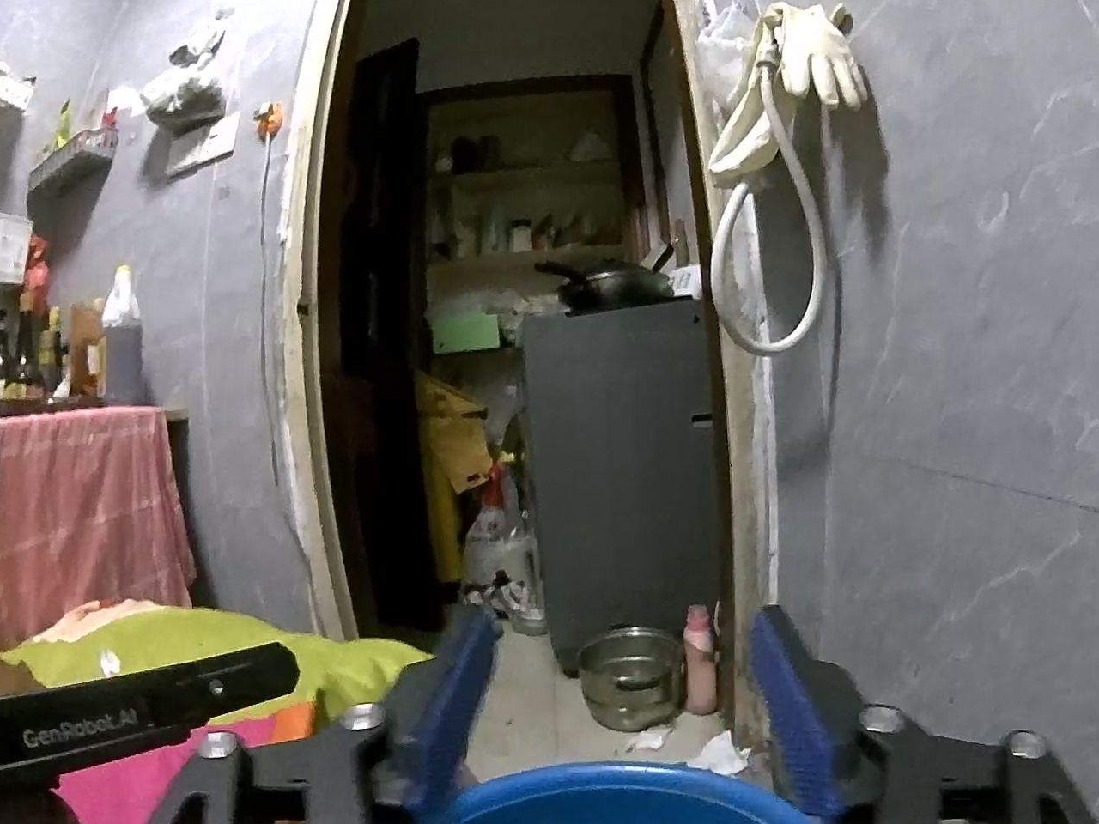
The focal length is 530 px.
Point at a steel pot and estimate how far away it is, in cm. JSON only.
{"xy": [631, 678], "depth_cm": 97.9}
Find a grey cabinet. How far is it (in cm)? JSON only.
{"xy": [629, 489], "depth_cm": 115.4}
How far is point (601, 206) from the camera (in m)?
1.909
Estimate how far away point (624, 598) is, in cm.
118.0
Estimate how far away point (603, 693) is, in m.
0.983
